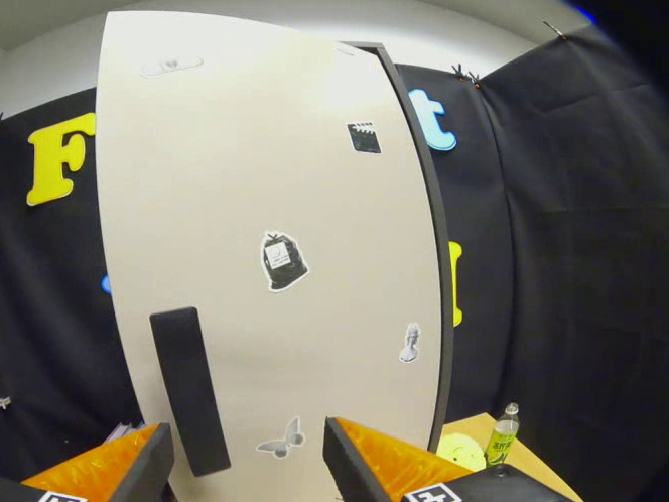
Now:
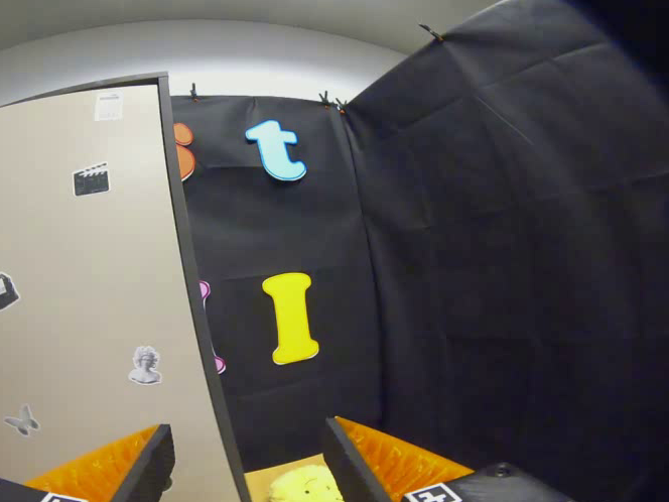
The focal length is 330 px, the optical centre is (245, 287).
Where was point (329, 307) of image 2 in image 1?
[472, 278]
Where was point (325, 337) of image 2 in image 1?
[467, 306]
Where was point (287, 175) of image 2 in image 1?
[441, 145]
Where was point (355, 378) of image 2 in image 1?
[484, 349]
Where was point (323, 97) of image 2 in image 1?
[457, 69]
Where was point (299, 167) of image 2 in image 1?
[450, 138]
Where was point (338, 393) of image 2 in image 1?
[470, 363]
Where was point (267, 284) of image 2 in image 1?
hidden
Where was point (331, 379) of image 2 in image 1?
[468, 349]
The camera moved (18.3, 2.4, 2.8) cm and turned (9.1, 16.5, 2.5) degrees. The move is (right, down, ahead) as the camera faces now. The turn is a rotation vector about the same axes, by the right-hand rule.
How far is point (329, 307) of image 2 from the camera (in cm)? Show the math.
Same point in image 1: (472, 278)
Lens distortion: too large to triangulate
Depth by eye ≈ 94.6 cm
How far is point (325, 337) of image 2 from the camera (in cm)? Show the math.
Same point in image 1: (467, 306)
Lens distortion: too large to triangulate
Depth by eye ≈ 93.9 cm
